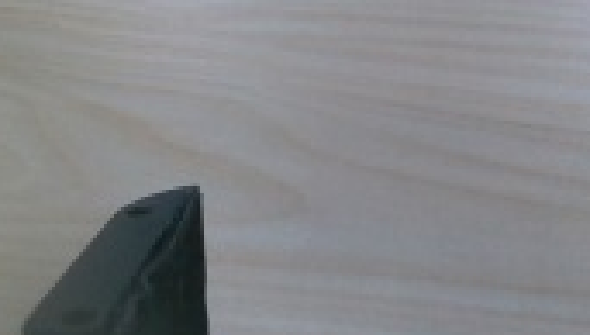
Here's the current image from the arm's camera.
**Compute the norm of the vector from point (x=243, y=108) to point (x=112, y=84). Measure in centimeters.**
3.9 cm

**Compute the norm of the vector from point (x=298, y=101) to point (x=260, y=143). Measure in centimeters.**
1.6 cm

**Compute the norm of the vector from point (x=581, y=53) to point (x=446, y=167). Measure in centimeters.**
5.1 cm

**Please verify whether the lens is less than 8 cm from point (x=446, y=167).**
no

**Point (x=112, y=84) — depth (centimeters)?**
20.8 cm

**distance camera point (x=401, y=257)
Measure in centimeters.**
16.4 cm

